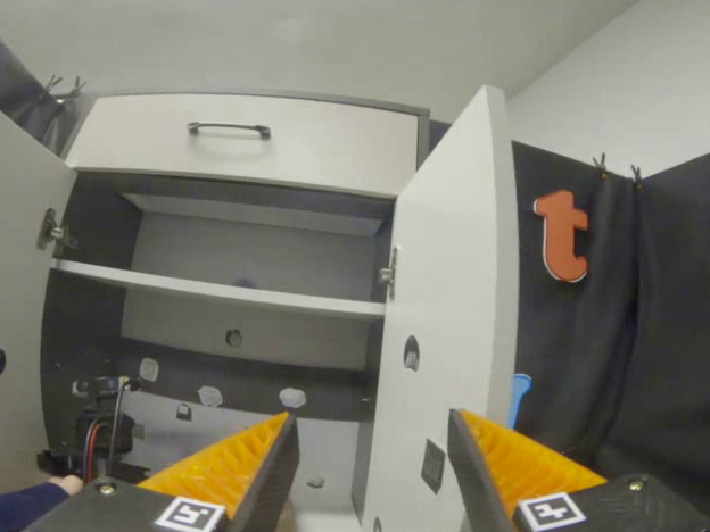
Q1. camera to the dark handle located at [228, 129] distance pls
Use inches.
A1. 17.6 in

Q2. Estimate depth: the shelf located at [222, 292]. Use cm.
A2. 39.8 cm

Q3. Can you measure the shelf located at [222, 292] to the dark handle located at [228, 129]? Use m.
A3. 0.252 m

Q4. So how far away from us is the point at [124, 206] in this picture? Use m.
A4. 0.595 m

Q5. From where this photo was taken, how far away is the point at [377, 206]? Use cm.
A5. 49.0 cm

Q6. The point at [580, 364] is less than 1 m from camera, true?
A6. Yes

